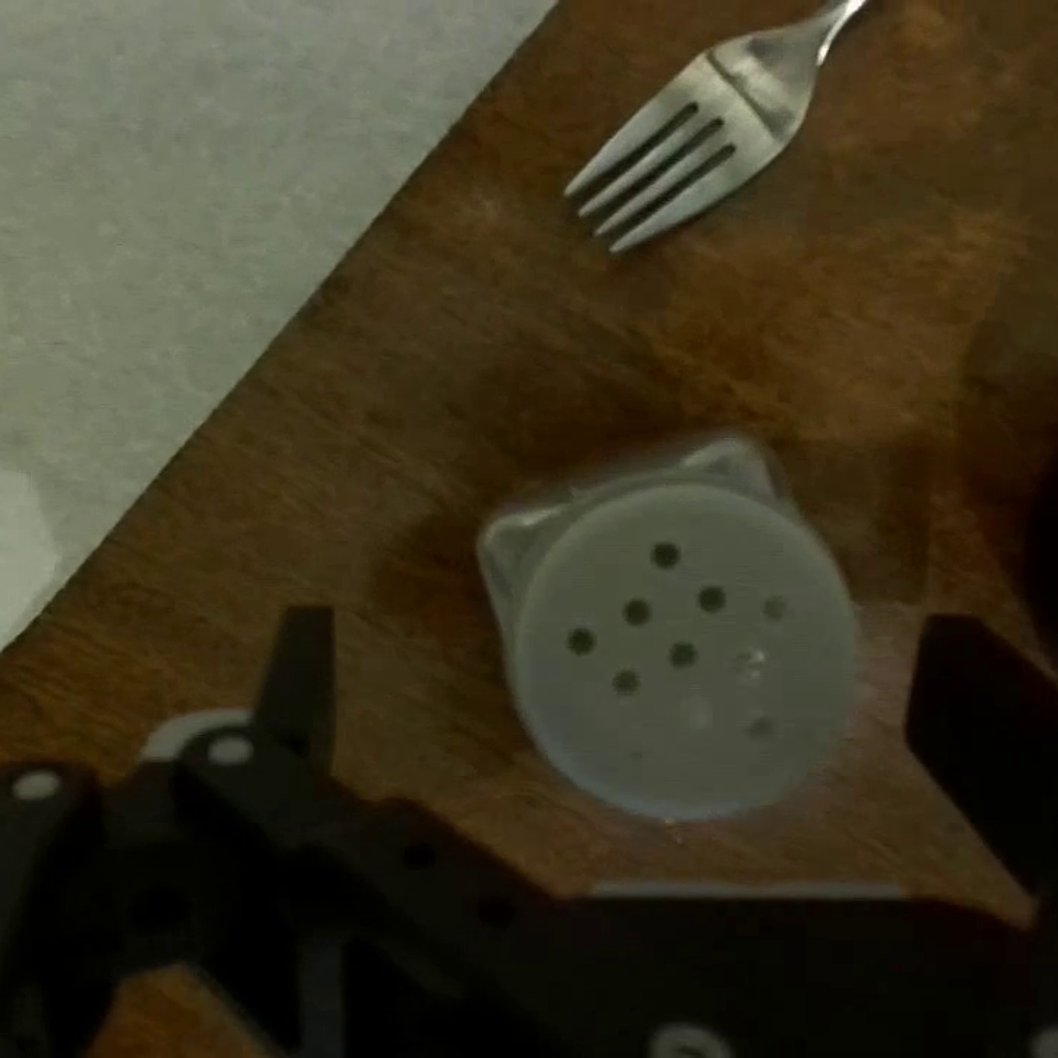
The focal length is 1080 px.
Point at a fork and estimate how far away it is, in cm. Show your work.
Pixel: (738, 109)
Edges: (684, 67), (771, 163)
Size in pixels = sqrt((771 - 684)^2 + (163 - 67)^2) = 130 px
True size: about 2.5 cm
Depth = focal length * true size / size in pixels = 1080 * 2.5 / 130 = 20.8 cm
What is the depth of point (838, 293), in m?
0.214
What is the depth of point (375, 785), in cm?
23.4
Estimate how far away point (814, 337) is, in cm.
21.5
